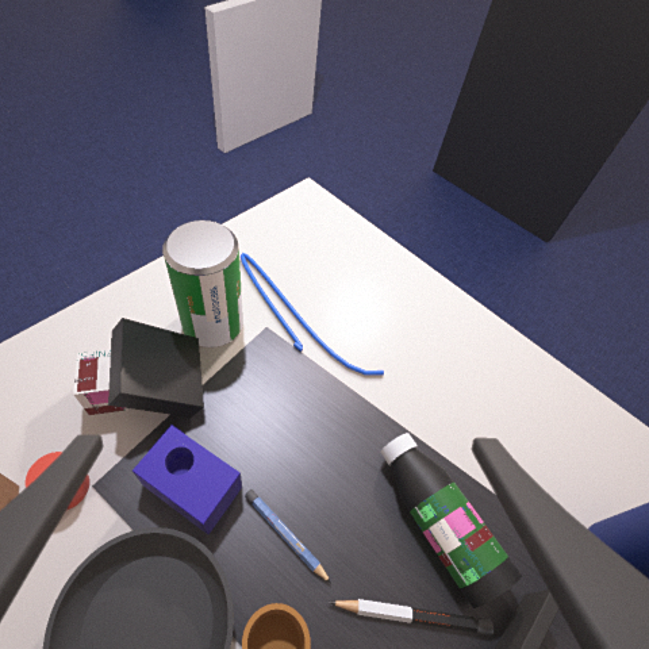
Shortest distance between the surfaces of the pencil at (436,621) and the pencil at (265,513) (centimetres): 1.2 cm
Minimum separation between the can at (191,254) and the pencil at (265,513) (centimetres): 15.1 cm
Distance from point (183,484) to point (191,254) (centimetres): 18.8 cm
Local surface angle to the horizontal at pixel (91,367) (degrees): 0°
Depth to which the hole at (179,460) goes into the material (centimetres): 2.3 cm
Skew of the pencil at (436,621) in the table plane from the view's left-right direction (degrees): 5°
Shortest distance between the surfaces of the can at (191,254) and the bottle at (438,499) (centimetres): 18.7 cm
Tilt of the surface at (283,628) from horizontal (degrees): 0°
